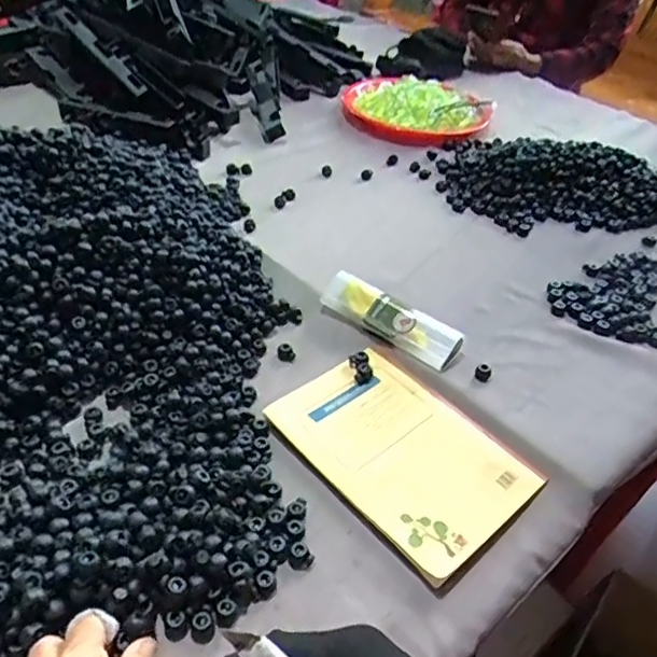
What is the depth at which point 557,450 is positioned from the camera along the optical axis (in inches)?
21.00

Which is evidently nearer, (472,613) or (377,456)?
(472,613)

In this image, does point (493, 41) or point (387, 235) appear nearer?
point (387, 235)

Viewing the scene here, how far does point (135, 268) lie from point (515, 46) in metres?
1.15

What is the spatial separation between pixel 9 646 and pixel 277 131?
799mm

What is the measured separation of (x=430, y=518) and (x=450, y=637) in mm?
85

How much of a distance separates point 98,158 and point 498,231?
0.52 m

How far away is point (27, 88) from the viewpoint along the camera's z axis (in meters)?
1.12

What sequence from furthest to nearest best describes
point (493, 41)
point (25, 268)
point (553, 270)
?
point (493, 41), point (553, 270), point (25, 268)

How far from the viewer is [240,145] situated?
37.14 inches

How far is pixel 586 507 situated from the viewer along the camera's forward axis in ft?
1.58

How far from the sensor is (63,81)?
109.3 cm

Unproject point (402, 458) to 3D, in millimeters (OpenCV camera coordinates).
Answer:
(63, 111, 517)

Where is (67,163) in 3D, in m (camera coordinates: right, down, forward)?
(-0.327, -0.207, 0.759)

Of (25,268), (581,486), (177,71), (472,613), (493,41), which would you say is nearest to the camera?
(472,613)

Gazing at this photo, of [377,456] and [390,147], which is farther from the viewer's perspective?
[390,147]

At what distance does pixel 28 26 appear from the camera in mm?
1218

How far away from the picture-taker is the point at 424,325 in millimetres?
613

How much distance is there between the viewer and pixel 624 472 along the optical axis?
526mm

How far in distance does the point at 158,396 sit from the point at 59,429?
3.35 inches

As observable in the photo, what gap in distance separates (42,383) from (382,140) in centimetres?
70.1

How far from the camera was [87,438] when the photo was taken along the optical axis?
1.677 ft

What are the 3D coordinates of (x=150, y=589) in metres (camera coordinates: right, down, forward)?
(-0.120, 0.176, 0.408)
